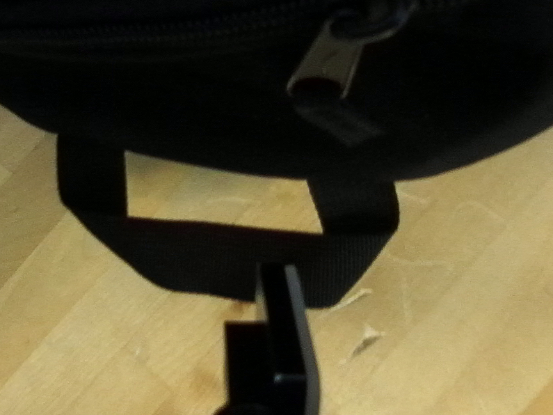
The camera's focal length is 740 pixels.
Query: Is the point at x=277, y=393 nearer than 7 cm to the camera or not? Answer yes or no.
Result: No.
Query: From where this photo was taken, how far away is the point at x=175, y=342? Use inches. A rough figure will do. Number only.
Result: 12
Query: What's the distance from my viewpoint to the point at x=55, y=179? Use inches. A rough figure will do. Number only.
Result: 12
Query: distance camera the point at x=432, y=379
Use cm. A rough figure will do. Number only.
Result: 31
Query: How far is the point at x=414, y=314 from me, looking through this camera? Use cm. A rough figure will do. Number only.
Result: 31
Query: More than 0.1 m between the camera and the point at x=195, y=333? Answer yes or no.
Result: Yes.
